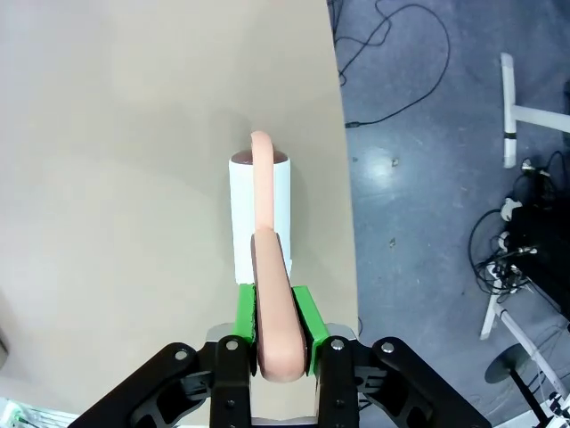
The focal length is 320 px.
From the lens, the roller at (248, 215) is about 0.222 m away.
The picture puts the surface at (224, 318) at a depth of 0.308 m.
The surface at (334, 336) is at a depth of 0.114 m.
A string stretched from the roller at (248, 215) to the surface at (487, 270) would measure 1.520 m.
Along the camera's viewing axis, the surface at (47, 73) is 0.211 m out.
